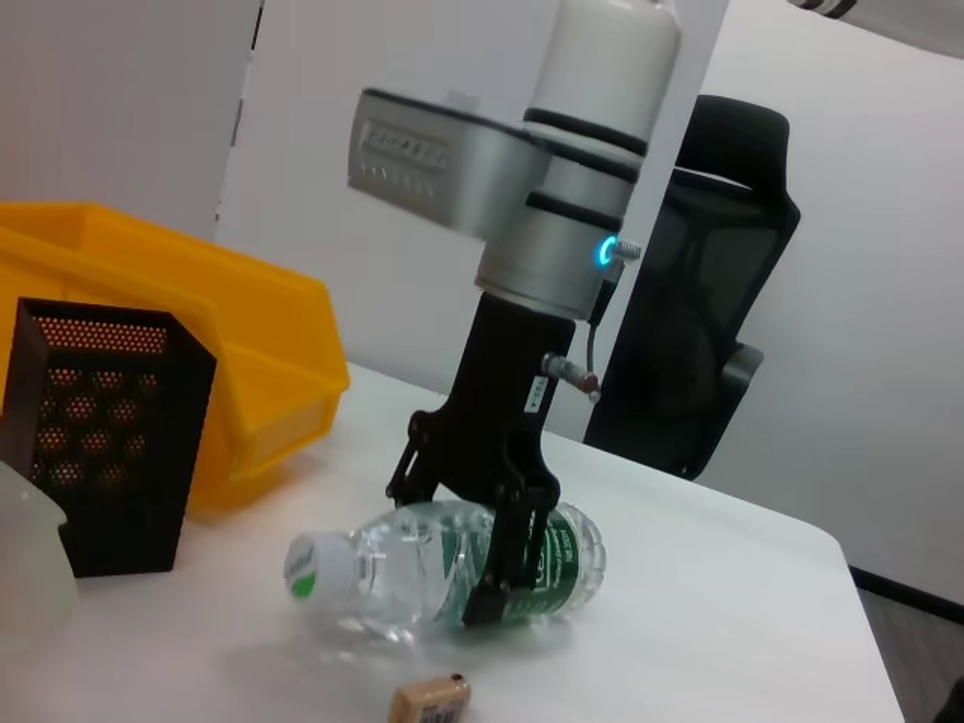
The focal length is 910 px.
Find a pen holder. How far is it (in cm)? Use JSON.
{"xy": [109, 383], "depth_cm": 39.0}
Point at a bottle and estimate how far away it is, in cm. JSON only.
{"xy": [407, 571], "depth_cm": 41.9}
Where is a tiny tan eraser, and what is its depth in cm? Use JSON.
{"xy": [433, 701], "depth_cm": 36.2}
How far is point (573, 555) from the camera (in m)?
0.468
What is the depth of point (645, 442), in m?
2.179
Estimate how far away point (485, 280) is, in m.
0.411
